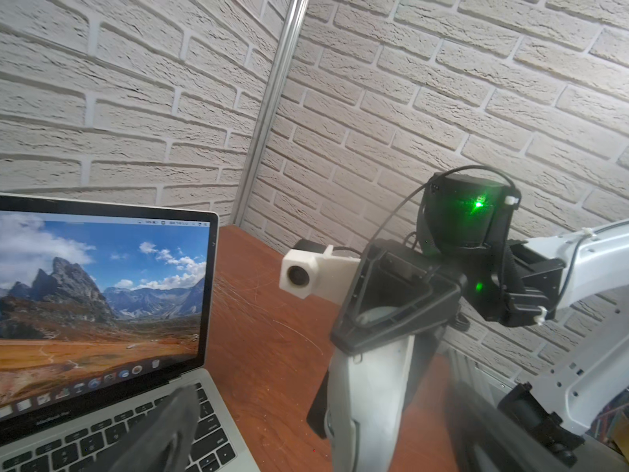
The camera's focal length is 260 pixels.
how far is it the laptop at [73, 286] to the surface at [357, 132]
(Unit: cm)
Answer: 62.4 cm
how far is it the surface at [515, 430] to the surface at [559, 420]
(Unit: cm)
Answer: 42.0 cm
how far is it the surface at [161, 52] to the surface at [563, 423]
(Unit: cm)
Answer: 79.8 cm
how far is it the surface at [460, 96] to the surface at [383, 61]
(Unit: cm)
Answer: 19.5 cm
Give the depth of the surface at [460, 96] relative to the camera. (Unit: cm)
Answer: 58.0 cm
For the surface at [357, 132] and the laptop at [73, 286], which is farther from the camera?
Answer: the surface at [357, 132]
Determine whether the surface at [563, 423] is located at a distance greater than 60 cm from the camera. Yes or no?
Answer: no
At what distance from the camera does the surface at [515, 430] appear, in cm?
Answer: 6.7 cm
